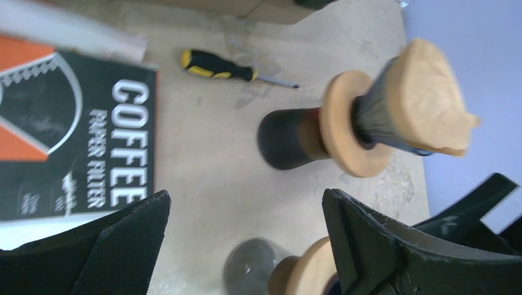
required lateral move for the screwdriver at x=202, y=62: left
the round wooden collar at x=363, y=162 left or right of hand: right
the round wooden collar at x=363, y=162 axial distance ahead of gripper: 0.096 meters
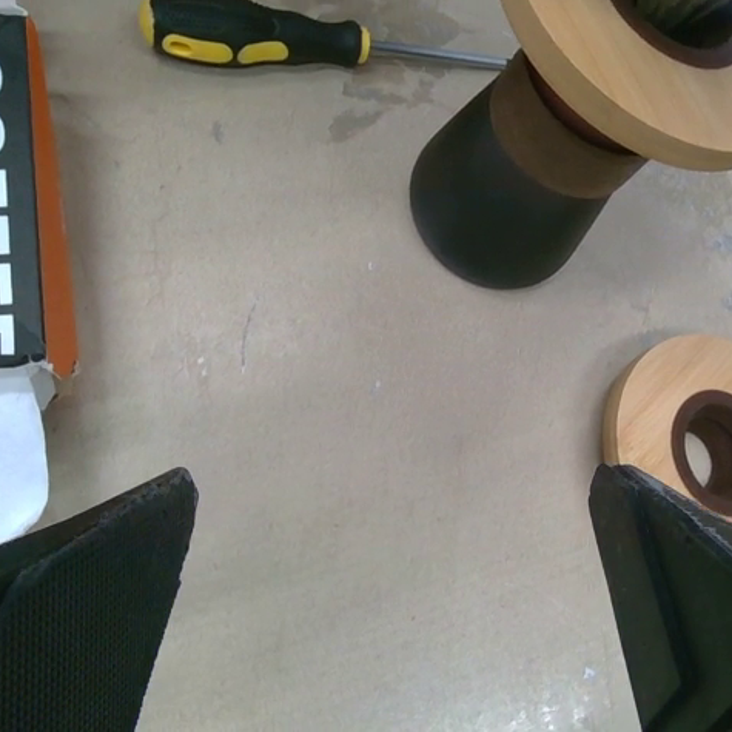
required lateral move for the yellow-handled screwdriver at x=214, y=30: left
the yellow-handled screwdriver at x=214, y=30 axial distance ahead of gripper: 0.220 meters
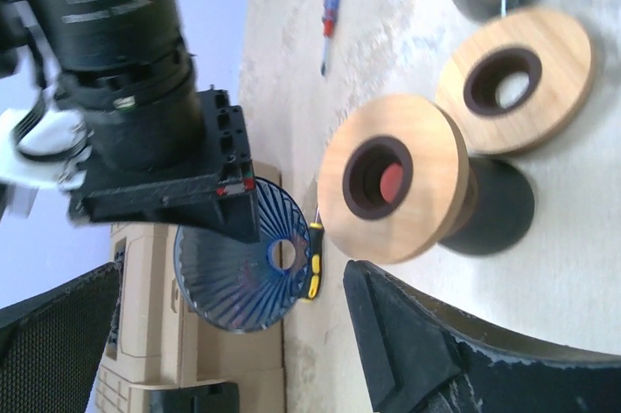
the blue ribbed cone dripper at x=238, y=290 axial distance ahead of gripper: 0.041 meters
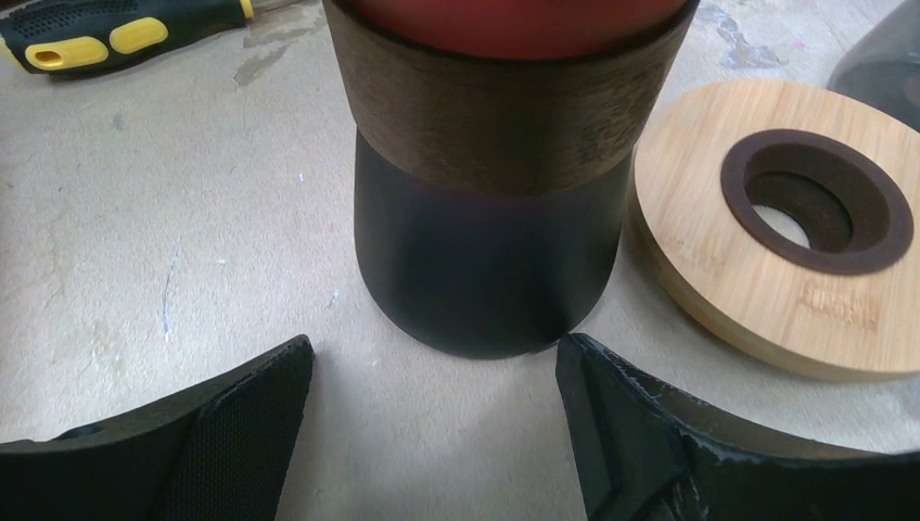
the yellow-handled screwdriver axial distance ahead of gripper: 0.124 meters
